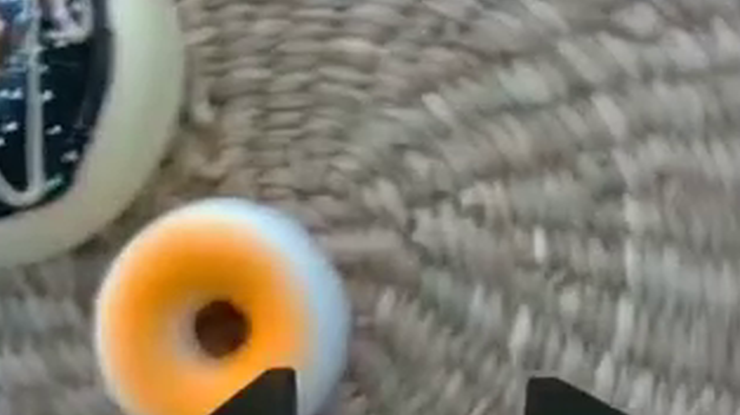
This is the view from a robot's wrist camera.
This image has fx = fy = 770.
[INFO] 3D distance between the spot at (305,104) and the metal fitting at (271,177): not in the image
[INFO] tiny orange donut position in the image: (210,321)
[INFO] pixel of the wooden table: no wooden table visible
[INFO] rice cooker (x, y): not in this picture
